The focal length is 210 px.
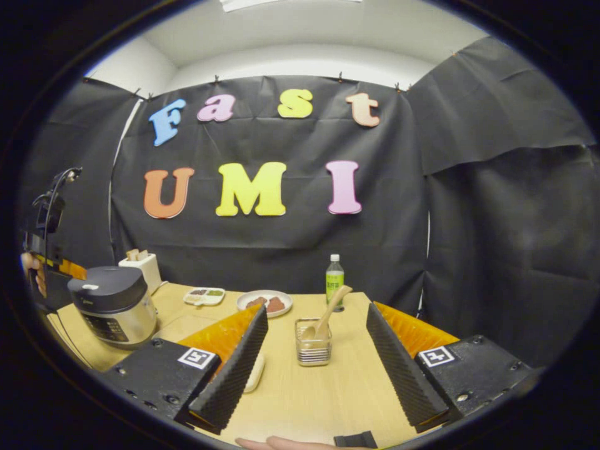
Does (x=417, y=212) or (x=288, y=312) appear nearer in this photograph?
(x=288, y=312)

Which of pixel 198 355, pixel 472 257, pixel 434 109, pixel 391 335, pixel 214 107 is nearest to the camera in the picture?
pixel 198 355

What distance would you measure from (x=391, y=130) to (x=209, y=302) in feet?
4.392

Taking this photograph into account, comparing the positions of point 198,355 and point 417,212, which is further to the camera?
point 417,212

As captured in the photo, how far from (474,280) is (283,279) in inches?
35.55

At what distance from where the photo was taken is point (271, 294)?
2.464 feet

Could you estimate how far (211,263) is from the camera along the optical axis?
950 millimetres

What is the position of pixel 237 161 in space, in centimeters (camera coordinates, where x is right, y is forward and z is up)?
(-33.4, 98.4, 38.1)

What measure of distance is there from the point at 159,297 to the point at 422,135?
1613 millimetres

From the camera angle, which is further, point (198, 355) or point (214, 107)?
point (214, 107)

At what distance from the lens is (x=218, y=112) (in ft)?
3.045

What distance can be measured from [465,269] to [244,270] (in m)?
1.054

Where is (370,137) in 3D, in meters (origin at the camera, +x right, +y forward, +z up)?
(0.389, 0.980, 0.565)

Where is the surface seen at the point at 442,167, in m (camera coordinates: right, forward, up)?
(0.686, 0.757, 0.327)

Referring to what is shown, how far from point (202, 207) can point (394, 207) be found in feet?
3.232

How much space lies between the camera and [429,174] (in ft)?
2.900

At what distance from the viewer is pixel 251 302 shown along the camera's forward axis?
685mm

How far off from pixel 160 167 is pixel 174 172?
0.362ft

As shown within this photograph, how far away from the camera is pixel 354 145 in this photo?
994 millimetres

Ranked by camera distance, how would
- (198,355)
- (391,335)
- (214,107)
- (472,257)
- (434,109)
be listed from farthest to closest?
1. (214,107)
2. (434,109)
3. (472,257)
4. (391,335)
5. (198,355)

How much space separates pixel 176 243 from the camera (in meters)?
0.907

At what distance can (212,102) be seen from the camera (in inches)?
36.13

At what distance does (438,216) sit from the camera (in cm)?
82.9
